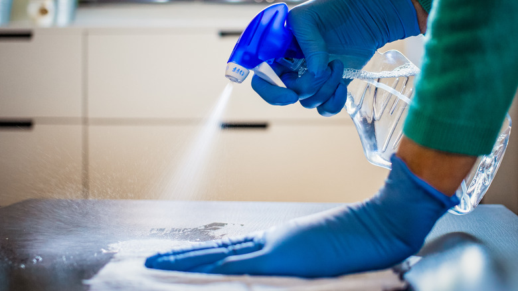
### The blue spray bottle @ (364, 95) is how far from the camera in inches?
Roughly 28.5in

